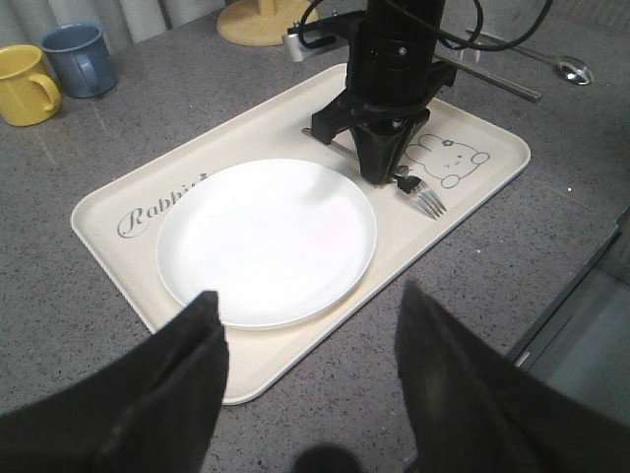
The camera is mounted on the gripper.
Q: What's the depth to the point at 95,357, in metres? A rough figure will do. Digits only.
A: 0.36
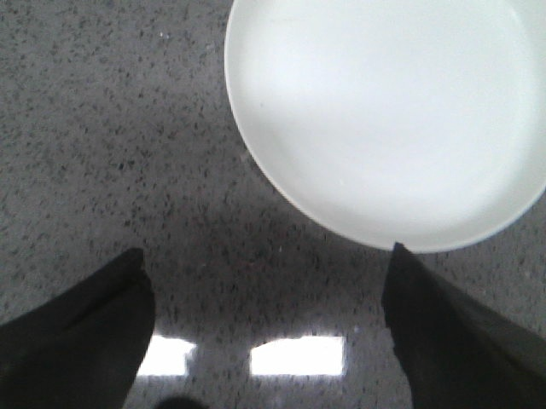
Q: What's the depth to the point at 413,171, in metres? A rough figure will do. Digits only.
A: 0.23
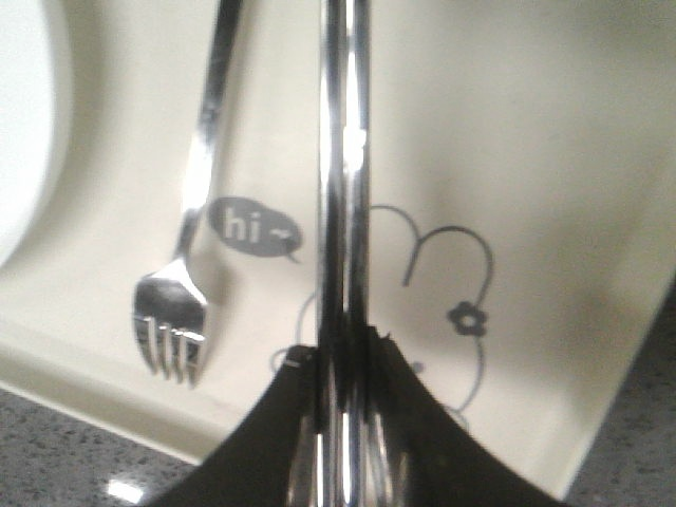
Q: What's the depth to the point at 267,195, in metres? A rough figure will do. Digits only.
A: 0.16
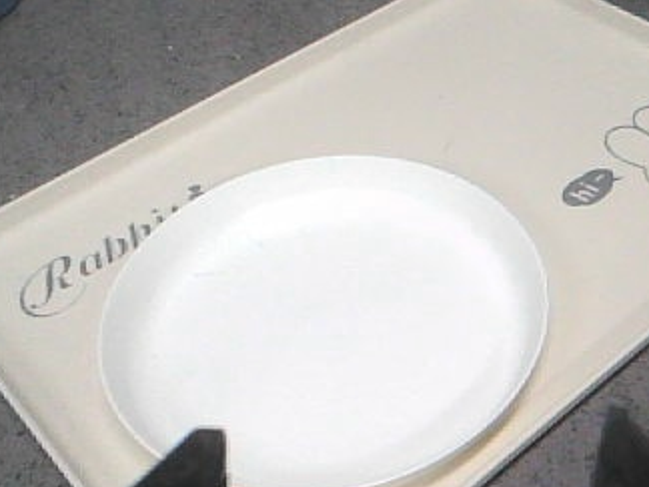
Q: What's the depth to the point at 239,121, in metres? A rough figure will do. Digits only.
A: 0.53
